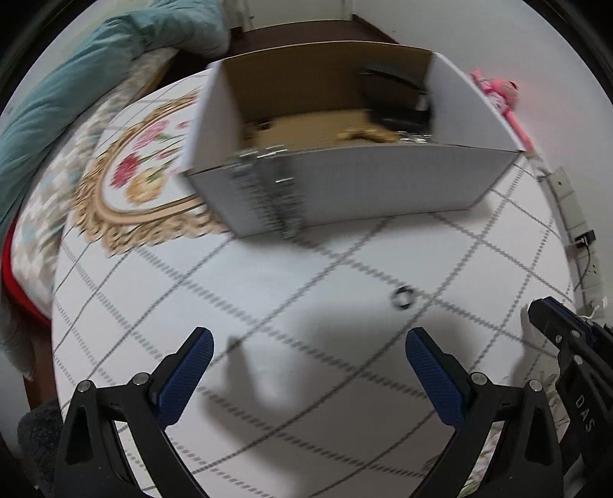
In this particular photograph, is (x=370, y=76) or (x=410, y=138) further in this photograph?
(x=410, y=138)

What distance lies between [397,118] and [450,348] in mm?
179

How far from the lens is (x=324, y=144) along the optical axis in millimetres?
167

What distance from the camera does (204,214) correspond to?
158 mm

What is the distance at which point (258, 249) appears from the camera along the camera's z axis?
147 millimetres

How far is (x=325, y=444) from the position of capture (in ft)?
0.359

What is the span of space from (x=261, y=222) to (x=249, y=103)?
0.116m

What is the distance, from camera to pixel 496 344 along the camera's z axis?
0.383ft

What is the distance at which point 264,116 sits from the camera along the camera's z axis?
0.177m

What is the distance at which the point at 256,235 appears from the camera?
0.490ft

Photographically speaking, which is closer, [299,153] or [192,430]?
[299,153]

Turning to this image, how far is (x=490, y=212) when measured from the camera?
0.475 ft

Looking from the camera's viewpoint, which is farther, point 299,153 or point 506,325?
point 506,325

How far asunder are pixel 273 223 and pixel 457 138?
0.152m

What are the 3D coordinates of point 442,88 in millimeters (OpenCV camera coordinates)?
(107, -136, 126)

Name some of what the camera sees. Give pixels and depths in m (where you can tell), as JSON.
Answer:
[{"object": "silver chain", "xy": [275, 199]}, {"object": "dark ring", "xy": [402, 298]}, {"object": "white cardboard box", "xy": [364, 188], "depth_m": 0.112}]

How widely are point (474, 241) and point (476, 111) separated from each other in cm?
9.4

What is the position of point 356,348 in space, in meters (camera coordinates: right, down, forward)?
(0.028, 0.051, 0.126)
